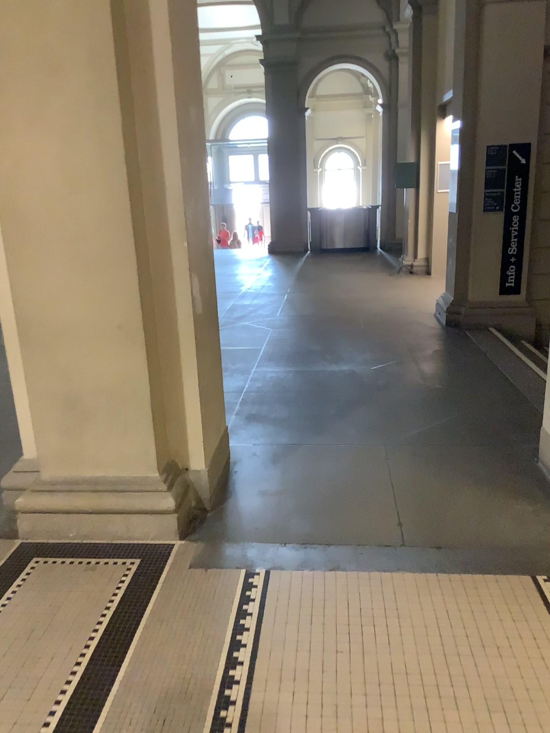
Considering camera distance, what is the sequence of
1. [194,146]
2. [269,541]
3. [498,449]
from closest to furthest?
[269,541] < [194,146] < [498,449]

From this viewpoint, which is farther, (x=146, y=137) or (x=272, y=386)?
(x=272, y=386)

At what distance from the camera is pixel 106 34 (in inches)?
89.1

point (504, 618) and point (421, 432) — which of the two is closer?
point (504, 618)

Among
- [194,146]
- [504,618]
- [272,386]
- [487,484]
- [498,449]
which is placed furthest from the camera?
[272,386]

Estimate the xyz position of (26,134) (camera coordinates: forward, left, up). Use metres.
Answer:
(2.37, 0.96, 0.87)

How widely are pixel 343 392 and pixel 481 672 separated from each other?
279 centimetres

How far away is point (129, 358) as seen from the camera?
2611 mm

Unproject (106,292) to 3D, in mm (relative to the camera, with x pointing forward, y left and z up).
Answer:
(2514, 692, 274)

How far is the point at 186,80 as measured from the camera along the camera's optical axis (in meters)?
2.74

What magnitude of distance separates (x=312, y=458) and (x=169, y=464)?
38.8 inches

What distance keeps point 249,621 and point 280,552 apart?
46 cm

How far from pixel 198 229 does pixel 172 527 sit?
1395 mm

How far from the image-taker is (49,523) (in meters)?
2.79

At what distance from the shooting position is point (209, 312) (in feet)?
9.99

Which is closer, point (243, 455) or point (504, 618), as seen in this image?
point (504, 618)

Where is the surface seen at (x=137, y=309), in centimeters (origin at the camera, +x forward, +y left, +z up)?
(264, 59, 21)

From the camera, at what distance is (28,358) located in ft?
8.69

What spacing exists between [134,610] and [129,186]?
168cm

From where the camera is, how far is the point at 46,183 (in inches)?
95.2

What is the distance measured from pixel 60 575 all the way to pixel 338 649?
1.19 m

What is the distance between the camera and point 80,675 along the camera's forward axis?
197 centimetres

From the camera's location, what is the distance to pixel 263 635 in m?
2.12
